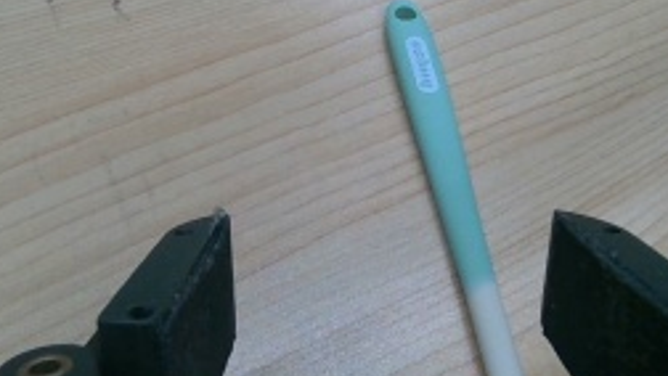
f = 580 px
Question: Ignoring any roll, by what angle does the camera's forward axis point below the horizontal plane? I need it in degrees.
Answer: 58 deg

